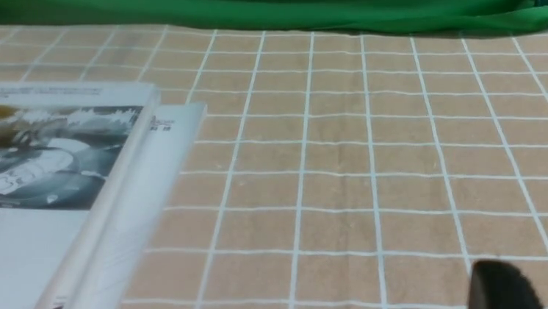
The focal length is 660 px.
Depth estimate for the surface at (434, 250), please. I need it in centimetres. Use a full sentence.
The surface at (434, 250) appears at a camera distance of 35.8 centimetres.
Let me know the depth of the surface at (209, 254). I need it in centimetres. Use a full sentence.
The surface at (209, 254) has a depth from the camera of 36.4 centimetres.
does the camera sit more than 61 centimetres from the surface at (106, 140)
No
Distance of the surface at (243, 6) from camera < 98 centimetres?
Yes
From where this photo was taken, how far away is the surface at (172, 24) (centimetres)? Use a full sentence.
The depth of the surface at (172, 24) is 63.4 centimetres.
